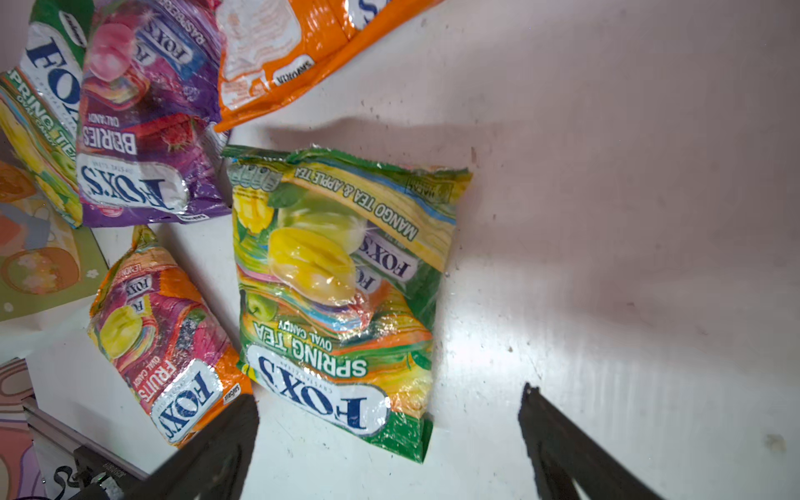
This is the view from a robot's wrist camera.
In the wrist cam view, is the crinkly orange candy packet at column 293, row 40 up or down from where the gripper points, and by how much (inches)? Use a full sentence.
Aligning the fingers with the crinkly orange candy packet at column 293, row 40, as seen in the wrist camera, takes a vertical move of 4.3 in up.
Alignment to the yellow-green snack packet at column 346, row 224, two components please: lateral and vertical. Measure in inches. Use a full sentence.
The horizontal and vertical correction to target the yellow-green snack packet at column 346, row 224 is 0.8 in to the left and 1.5 in up.
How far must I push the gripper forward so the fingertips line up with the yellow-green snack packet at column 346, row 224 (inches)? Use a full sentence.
Along the tool axis, the yellow-green snack packet at column 346, row 224 sits beyond the tool tip by 2.4 in.
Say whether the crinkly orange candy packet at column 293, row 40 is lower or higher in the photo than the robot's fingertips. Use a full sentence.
The crinkly orange candy packet at column 293, row 40 is higher in the photo.
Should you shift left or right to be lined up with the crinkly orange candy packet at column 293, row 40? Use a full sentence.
From the hand's current position, the crinkly orange candy packet at column 293, row 40 is to the left.
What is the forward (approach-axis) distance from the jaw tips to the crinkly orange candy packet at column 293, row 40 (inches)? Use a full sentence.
Counting only the direction the gripper points, the crinkly orange candy packet at column 293, row 40 is ahead of the jaw tips by 3.3 in.
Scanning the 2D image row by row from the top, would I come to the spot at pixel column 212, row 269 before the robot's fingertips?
Yes.
